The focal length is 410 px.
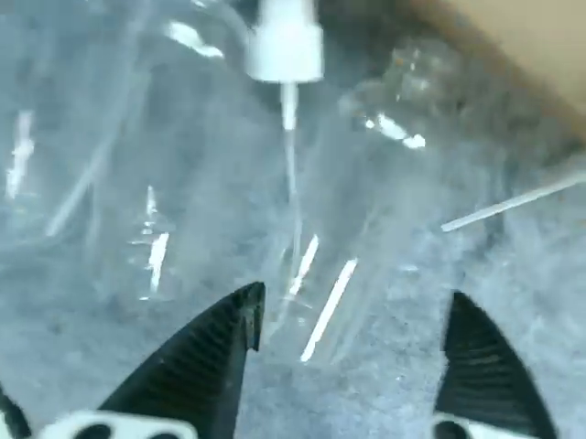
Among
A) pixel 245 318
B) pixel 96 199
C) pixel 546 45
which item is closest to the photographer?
pixel 245 318

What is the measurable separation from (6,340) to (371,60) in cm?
20.0

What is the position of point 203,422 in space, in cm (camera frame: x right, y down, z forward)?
(-1.9, 3.8, 7.7)

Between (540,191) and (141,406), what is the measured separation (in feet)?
0.493

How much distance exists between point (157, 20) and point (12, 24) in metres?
0.053

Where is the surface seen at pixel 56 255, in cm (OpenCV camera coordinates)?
(-10.3, 1.5, 17.4)

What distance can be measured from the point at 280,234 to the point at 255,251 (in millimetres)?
13

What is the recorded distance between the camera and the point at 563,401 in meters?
0.190

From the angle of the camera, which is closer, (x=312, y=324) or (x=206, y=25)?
(x=206, y=25)

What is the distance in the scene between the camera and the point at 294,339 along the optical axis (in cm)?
18.4

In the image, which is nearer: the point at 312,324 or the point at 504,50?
the point at 504,50

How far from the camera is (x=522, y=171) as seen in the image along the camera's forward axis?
0.154 metres

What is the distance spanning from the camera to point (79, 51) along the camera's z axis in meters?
0.147

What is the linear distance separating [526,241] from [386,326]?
2.58 inches

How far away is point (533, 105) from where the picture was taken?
14.6 cm

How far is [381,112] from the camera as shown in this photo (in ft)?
0.491

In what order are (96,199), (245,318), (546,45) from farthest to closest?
(96,199) > (546,45) > (245,318)

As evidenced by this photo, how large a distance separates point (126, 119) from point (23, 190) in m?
0.054

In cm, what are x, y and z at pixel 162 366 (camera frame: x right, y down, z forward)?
(-2.9, 3.1, 8.7)

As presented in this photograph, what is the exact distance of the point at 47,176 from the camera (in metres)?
0.163

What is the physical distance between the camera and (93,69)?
14.9 cm

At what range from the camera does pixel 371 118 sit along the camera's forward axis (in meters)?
0.150
